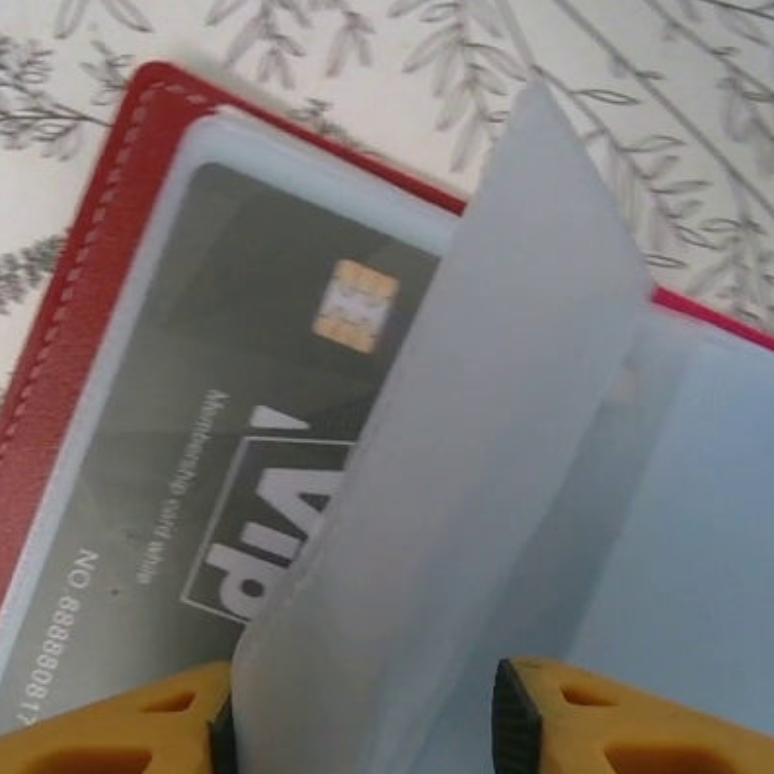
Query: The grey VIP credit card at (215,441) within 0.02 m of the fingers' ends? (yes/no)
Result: No.
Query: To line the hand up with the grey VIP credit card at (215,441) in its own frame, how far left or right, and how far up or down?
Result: Left: 0.023 m, up: 0.021 m.
